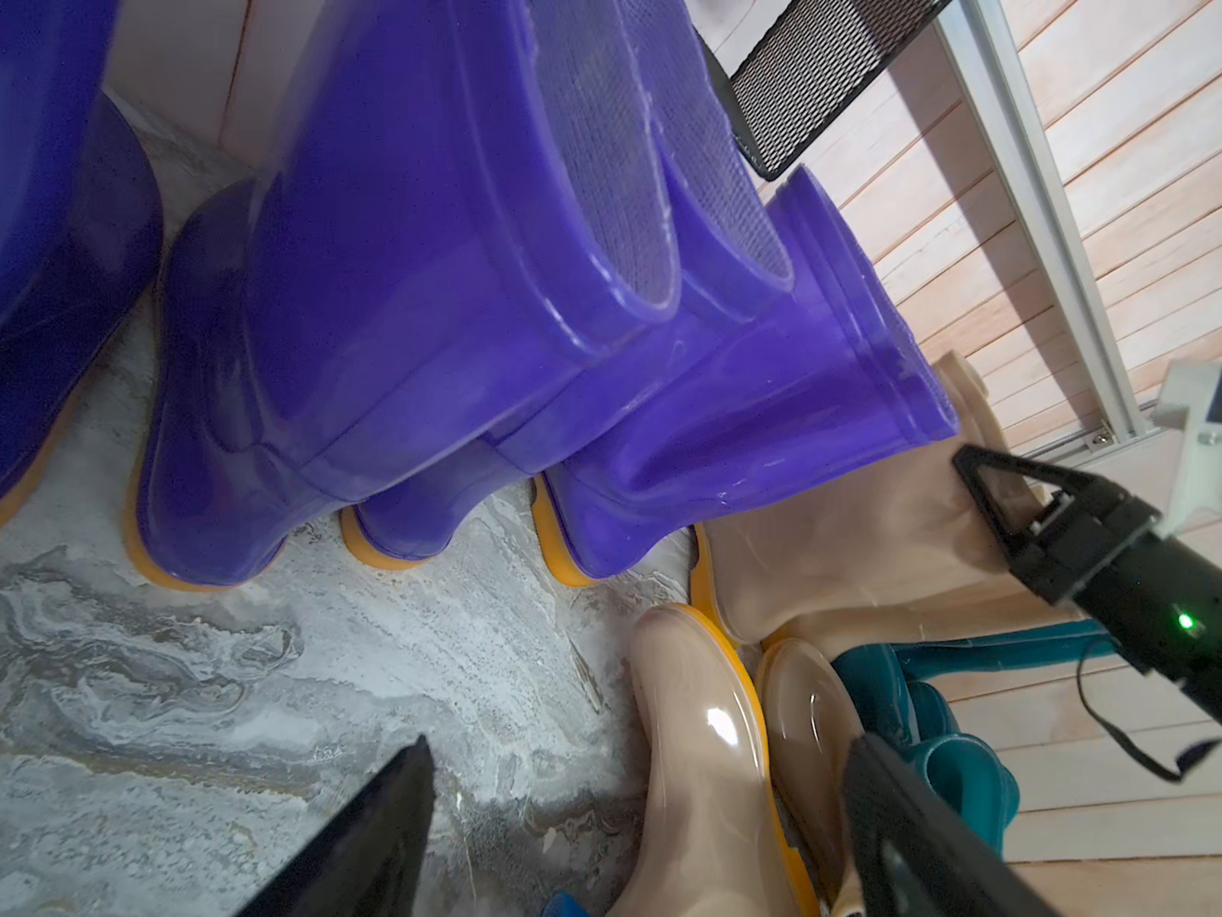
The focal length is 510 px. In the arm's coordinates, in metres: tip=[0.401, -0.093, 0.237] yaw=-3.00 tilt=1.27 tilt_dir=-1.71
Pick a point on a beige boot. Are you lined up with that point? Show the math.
Beige boot: pixel (716, 857)
Spot straight below the gripper: (299, 854)
Offset right in the picture ≈ 0.189 m
Offset up in the picture ≈ 0.004 m
Picture right, in the arm's axes = (cos(yaw), sin(yaw)) = (cos(-3.00), sin(-3.00)) = (-0.990, -0.141)
Picture up, in the arm's axes = (-sin(yaw), cos(yaw)) = (0.141, -0.990)
Move = offset right × picture right + offset up × picture up = 0.189 × (-0.990, -0.141) + 0.004 × (0.141, -0.990) = (-0.187, -0.031) m
New position = tip + move = (0.401, -0.093) + (-0.187, -0.031) = (0.214, -0.124) m
Length of the move = √((-0.187)² + (-0.031)²) = 0.190 m
Lined up (within 0.02 m)? 0.190 ≥ 0.02, so no
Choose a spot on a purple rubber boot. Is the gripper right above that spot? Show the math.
Purple rubber boot: pixel (813, 396)
Spot straight below the gripper: (299, 854)
Offset right in the picture ≈ 0.118 m
Offset up in the picture ≈ 0.176 m
Picture right, in the arm's axes = (cos(yaw), sin(yaw)) = (cos(-3.00), sin(-3.00)) = (-0.990, -0.141)
Picture up, in the arm's axes = (-sin(yaw), cos(yaw)) = (0.141, -0.990)
Move = offset right × picture right + offset up × picture up = 0.118 × (-0.990, -0.141) + 0.176 × (0.141, -0.990) = (-0.092, -0.191) m
New position = tip + move = (0.401, -0.093) + (-0.092, -0.191) = (0.309, -0.284) m
Length of the move = √((-0.092)² + (-0.191)²) = 0.212 m
Lined up (within 0.02 m)? 0.212 ≥ 0.02, so no
